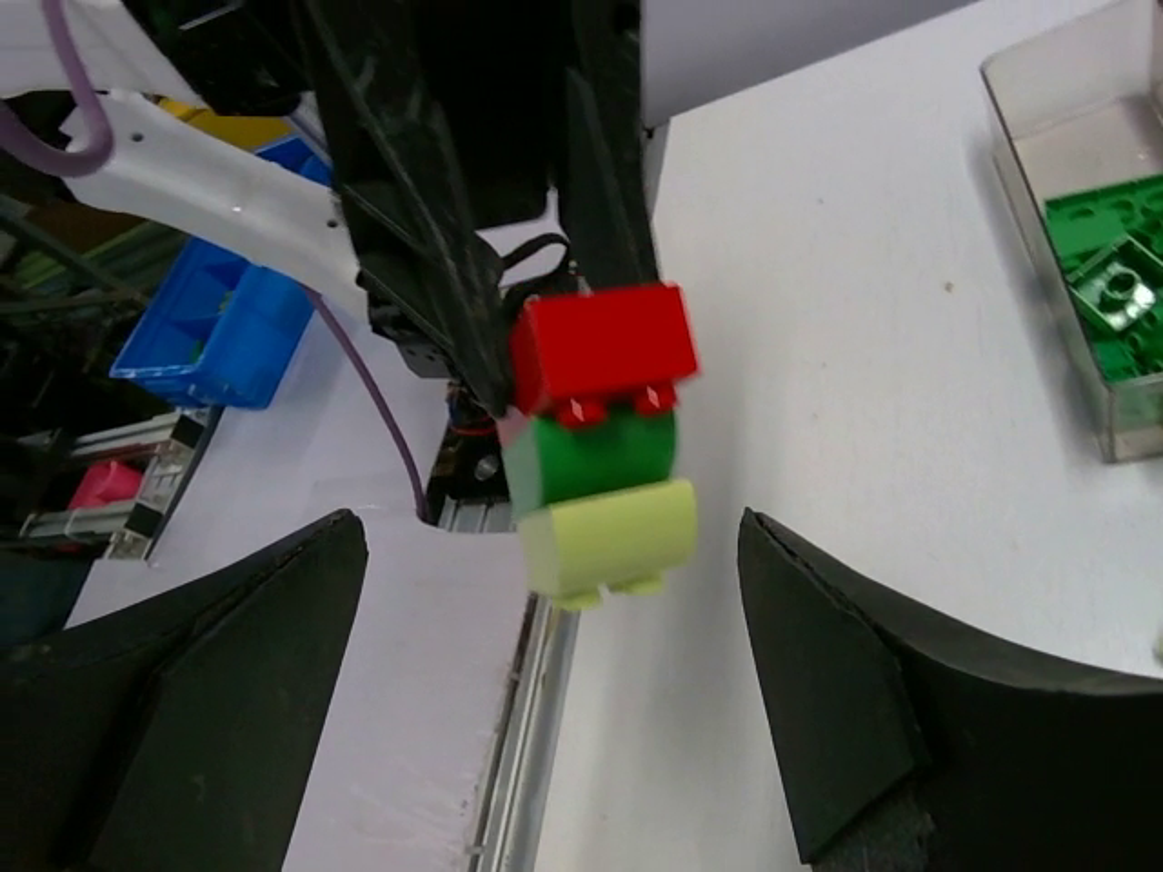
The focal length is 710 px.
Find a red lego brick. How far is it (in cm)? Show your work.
Location: (587, 353)
Opposite edges: (514, 367), (692, 345)
Size in pixels = √((692 − 514)² + (367 − 345)²) = 179 px
Physical size ≈ 3.7 cm
Depth = focal length × physical size ÷ size in pixels = 710 × 3.7 ÷ 179 = 14.7 cm
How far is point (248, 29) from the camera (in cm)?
24.7
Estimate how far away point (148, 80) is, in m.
0.303
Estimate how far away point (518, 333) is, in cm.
14.6
